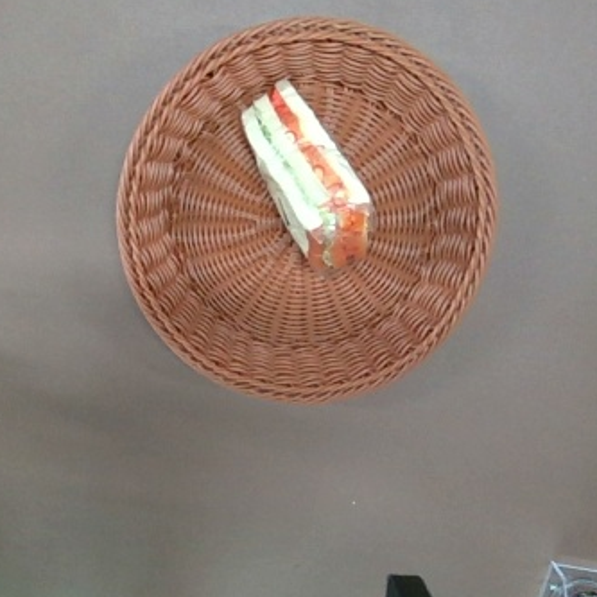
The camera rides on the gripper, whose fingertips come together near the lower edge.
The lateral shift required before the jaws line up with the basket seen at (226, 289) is 0.005 metres to the right.
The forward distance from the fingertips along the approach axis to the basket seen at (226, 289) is 0.447 metres.
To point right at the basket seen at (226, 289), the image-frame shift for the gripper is up.
